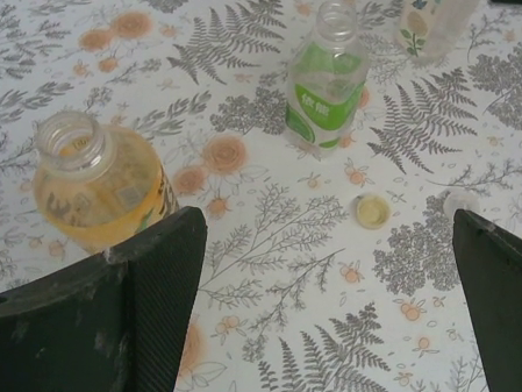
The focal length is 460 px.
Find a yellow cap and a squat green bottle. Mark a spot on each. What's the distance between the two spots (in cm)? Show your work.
Yellow cap: at (373, 212), depth: about 42.3 cm
Squat green bottle: at (327, 78), depth: about 34.8 cm
Gap across the image: about 11.9 cm
Depth gap = 42.3 - 34.8 = 7.5 cm
Straight-line distance = sqrt(gap across the image^2 + depth gap^2) = sqrt(11.9^2 + 7.5^2) = 14.1 cm
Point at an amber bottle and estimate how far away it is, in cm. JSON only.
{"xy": [95, 184], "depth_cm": 21.2}
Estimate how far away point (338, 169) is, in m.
0.443
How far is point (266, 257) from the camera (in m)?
0.395
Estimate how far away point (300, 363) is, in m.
0.358
